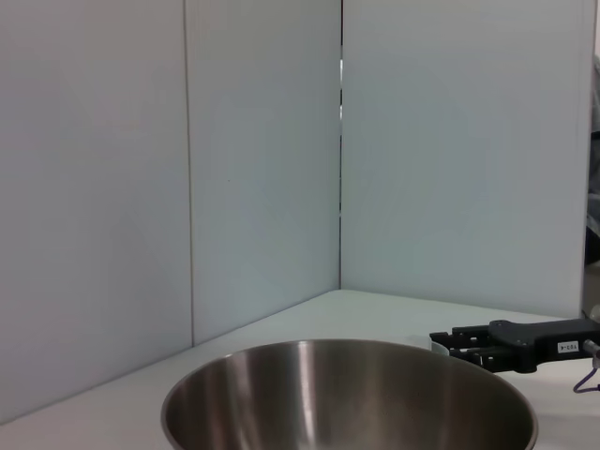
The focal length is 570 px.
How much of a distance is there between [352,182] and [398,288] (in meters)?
0.20

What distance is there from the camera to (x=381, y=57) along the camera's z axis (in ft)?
3.20

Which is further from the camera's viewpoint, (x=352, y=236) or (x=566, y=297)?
(x=352, y=236)

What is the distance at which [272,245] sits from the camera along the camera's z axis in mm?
856

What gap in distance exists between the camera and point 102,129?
0.58 metres

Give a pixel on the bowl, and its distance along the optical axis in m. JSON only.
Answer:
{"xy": [349, 397], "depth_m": 0.440}

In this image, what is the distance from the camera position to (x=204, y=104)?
71.1 centimetres

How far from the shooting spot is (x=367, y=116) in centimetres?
99.7

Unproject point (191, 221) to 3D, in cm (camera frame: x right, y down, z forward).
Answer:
(-12.5, -0.7, 70.1)

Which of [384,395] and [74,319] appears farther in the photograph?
[74,319]

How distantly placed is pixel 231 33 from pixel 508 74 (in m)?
0.42

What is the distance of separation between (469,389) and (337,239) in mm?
647

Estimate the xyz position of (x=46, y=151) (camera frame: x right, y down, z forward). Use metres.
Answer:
(-0.227, -0.070, 0.530)

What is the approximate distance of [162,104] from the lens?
0.65 metres

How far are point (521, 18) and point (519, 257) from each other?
1.178 ft

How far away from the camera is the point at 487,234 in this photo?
911 mm

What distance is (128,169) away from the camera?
2.014 ft

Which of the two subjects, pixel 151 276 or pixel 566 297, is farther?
pixel 566 297
